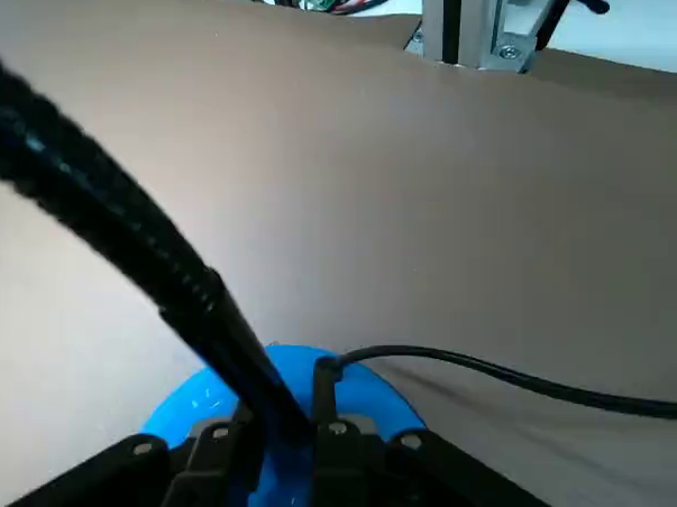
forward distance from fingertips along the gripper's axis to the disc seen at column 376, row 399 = 14 mm
